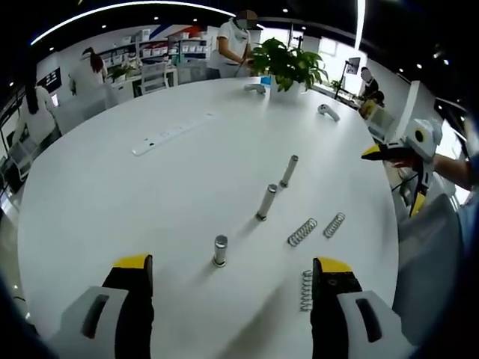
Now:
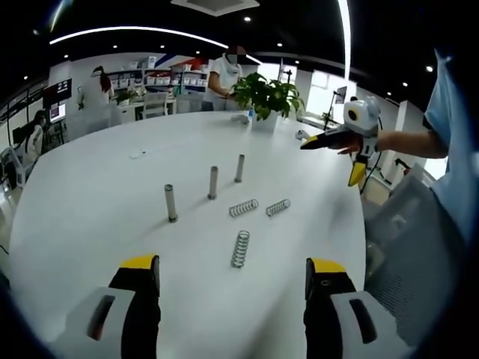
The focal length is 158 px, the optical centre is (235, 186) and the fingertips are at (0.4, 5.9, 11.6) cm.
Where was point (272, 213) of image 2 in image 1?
[330, 234]
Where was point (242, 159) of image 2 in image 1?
[295, 162]
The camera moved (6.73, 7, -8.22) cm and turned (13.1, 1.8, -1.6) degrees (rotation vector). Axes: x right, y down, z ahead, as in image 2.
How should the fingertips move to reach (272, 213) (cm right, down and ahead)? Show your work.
Match in image 1: (330, 234)
Lens distortion: too large to triangulate
Estimated depth ≈ 25.6 cm
Right of the camera ≈ 6.1 cm
Down from the camera ≈ 4.6 cm
From the fingertips = (right, down, depth) − fingertips = (6.1, 4.6, 25.6) − (0.4, 5.9, 11.6) = (5.7, -1.3, 14.0) cm
Between the fingers? no
